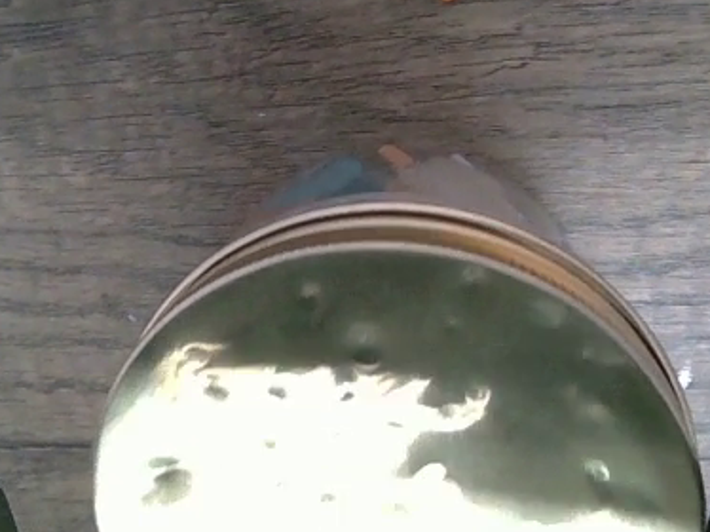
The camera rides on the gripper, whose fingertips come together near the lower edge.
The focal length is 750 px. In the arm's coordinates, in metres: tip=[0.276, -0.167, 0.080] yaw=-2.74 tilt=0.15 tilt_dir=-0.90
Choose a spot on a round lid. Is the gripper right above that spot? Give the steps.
Round lid: pixel (395, 481)
Where the gripper would land: (364, 514)
Error right in the picture ≈ 0.004 m
Error up in the picture ≈ 0.005 m
Picture right, in the arm's axes = (cos(yaw), sin(yaw)) = (cos(-2.74), sin(-2.74)) = (-0.920, -0.391)
Picture up, in the arm's axes = (-sin(yaw), cos(yaw)) = (0.391, -0.920)
Move = error right * picture right + error up * picture up = 0.004 * (-0.920, -0.391) + 0.005 * (0.391, -0.920) = (-0.002, -0.006) m
Target = tip + move = (0.276, -0.167) + (-0.002, -0.006) = (0.274, -0.173) m
Length of the move = sqrt((-0.002)^2 + (-0.006)^2) = 0.006 m
Lined up (within 0.02 m)? 0.006 < 0.02, so yes
